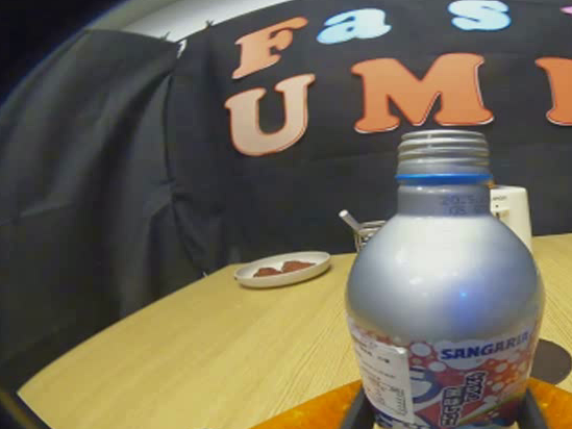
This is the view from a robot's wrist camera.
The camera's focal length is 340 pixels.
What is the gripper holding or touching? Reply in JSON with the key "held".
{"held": "silver bottle"}
How much distance separates the camera from the small dark disc seen at 553,361 in centimetres? No need to be exact. Number only.
16
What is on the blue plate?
The plate is white, not blue, and it holds flat reddish-brown pieces.
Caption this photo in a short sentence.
A silver Sangaria bottle stands close to the camera, with a wooden table and a black curtain bearing large letters behind it.
what depth is the bottle seen at 444,313 at
[centimetres] No need to be exact. Number only.
7
